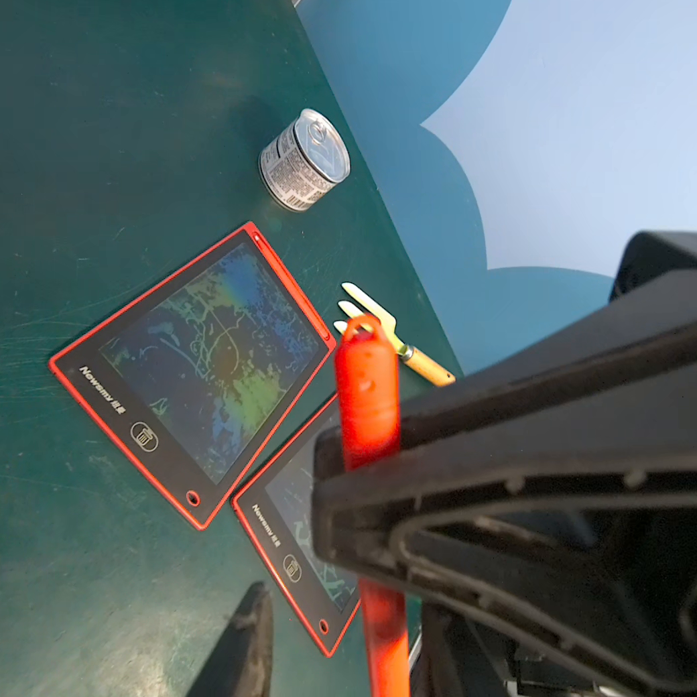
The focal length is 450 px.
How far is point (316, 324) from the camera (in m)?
0.45
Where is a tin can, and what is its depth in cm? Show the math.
Position in the image: (305, 162)
Opposite edges: (273, 195), (336, 131)
Span in pixels = √((336 - 273)² + (195 - 131)²) = 90 px
Physical span ≈ 9.0 cm
Depth = focal length × physical span / span in pixels = 450 × 9.0 / 90 = 45.0 cm
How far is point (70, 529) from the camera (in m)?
0.25
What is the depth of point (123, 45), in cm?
38.1
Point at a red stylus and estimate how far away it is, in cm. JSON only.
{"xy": [367, 357], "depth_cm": 6.5}
